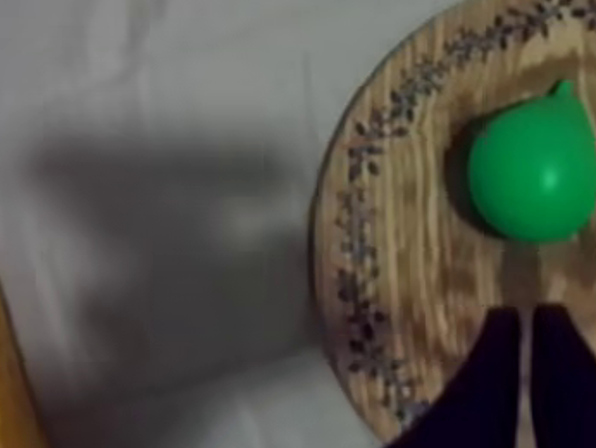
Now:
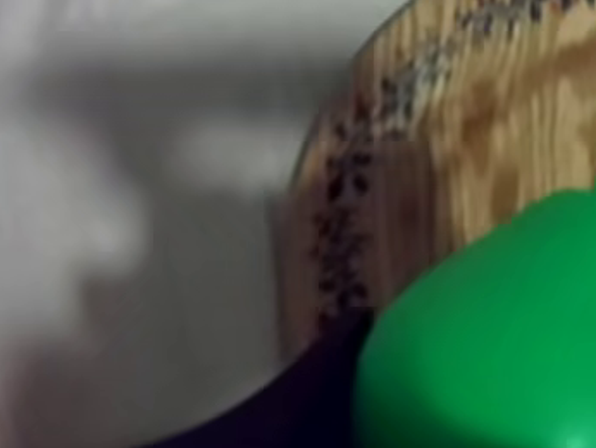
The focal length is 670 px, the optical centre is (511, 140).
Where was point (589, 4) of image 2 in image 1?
[544, 35]
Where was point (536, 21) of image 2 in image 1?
[504, 49]
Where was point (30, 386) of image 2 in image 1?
[93, 335]
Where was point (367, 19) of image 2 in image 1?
[380, 50]
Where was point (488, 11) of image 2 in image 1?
[468, 41]
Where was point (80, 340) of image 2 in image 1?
[141, 294]
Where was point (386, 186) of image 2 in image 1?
[392, 171]
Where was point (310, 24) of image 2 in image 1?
[336, 52]
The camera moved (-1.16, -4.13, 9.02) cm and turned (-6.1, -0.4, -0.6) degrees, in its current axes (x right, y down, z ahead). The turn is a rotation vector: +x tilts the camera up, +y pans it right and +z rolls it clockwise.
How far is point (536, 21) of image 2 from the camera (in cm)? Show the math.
Same point in image 1: (504, 49)
Lens distortion: small
With the camera's turn undone = (504, 49) rotated by (6.1, 0.4, 0.6) degrees = (510, -25)
Disparity in y = -25 - 21 = -46 px
Pixels from centre = -25 - 140 = -165 px
Depth = (focal length × move down - pixels from centre × move ahead) / disparity = (670 × (-4.13) - (-165) × 9.02) / (-46) = (-2767.1 - (-1488.3)) / (-46) = -1278.8 / (-46) = 27.8 cm
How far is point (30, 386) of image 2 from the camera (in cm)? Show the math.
Same point in image 1: (93, 335)
Lens distortion: too large to triangulate
Depth ≈ 23.9 cm
